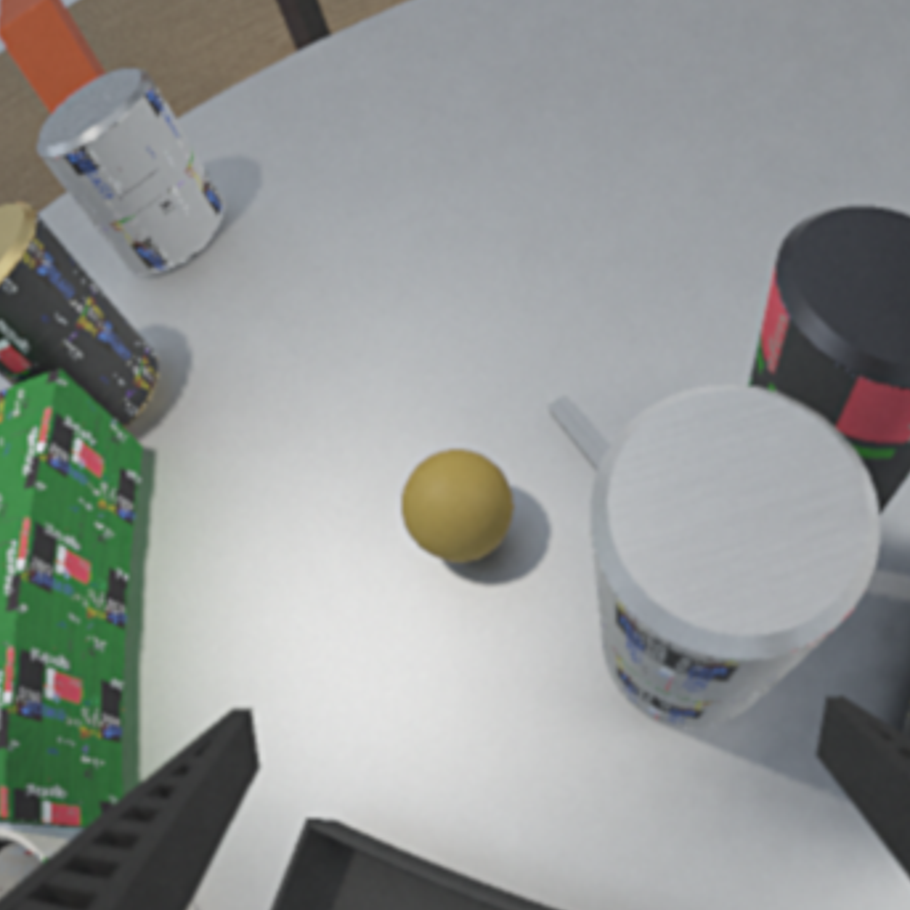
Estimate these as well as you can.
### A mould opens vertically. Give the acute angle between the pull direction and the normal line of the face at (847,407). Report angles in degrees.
90

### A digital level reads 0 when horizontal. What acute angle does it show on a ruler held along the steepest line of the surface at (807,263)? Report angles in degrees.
1

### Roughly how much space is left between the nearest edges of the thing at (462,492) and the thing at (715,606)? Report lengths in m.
0.044

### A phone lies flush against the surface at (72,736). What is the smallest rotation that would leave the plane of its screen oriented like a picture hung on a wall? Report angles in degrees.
0

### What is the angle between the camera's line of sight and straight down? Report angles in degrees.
31

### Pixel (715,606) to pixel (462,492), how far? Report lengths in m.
0.127

